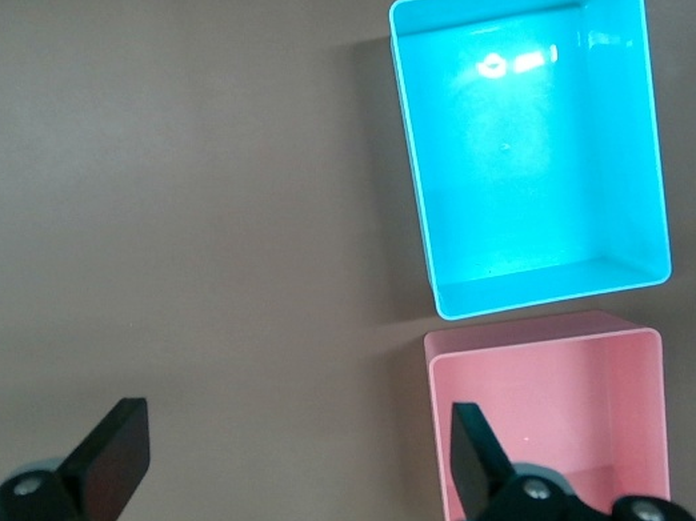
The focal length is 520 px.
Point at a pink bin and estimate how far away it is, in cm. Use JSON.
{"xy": [567, 387], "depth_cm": 63.0}
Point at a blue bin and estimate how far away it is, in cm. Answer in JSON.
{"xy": [526, 71], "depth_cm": 58.7}
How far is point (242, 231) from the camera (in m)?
0.611
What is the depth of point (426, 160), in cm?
60.0
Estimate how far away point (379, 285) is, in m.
0.618
